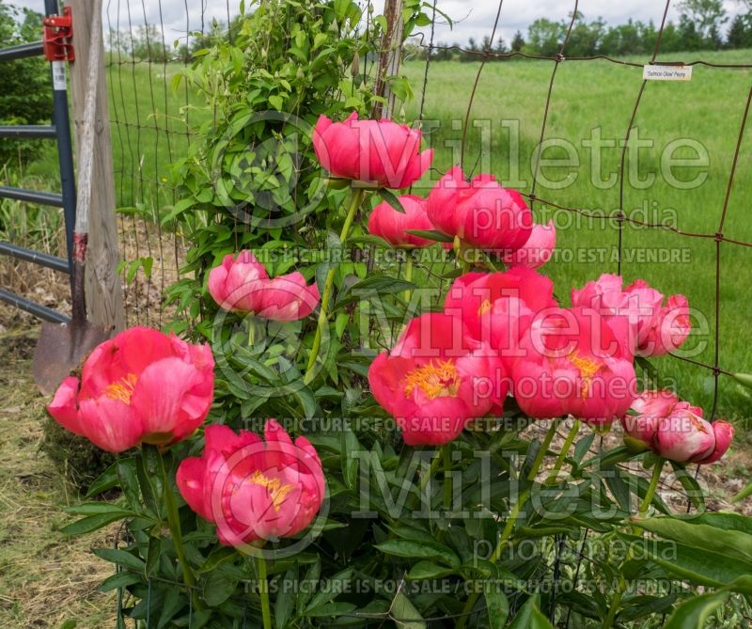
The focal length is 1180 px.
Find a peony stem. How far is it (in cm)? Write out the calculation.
Location: (329, 284)
Opposite edges: (306, 384), (357, 188)
Apparent size = sqrt((357 - 306)^2 + (384 - 188)^2) = 203 px
Real size ≈ 20.9 cm
Depth = focal length * real size / apparent size = 1180 * 20.9 / 203 = 121.5 cm
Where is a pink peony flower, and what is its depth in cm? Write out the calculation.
Location: (137, 391)
Opposite edges: (51, 414), (212, 370)
Apparent size = sqrt((212 - 51)^2 + (414 - 370)^2) = 167 px
Real size ≈ 14.5 cm
Depth = focal length * real size / apparent size = 1180 * 14.5 / 167 = 102.5 cm
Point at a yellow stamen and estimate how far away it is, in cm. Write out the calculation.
Location: (433, 380)
Opposite edges: (403, 383), (459, 377)
Apparent size = sqrt((459 - 403)^2 + (383 - 377)^2) = 56 px
Real size ≈ 4.8 cm
Depth = focal length * real size / apparent size = 1180 * 4.8 / 56 = 101.1 cm
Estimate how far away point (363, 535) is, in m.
1.257
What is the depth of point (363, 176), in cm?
116.9
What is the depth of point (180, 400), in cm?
100.4
